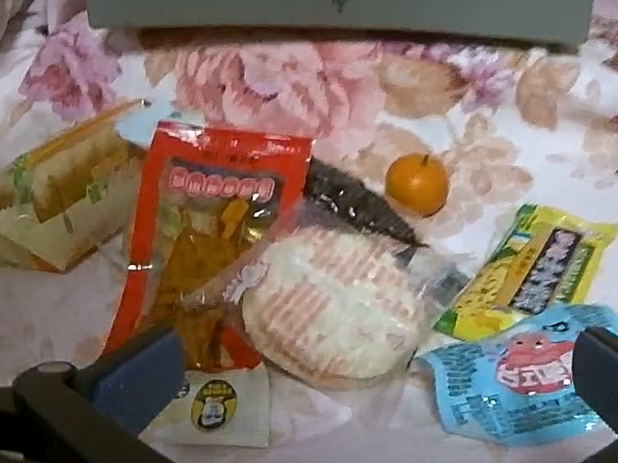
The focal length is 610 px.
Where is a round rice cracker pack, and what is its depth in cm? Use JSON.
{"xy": [333, 299], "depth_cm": 22.9}
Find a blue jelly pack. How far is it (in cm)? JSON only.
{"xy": [515, 375], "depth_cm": 21.2}
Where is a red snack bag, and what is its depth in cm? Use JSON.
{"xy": [206, 240], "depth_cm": 26.3}
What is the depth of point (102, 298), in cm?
26.2
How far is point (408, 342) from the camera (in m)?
0.228
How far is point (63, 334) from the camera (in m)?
0.237
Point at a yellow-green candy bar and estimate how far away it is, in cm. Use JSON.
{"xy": [534, 272], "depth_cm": 27.9}
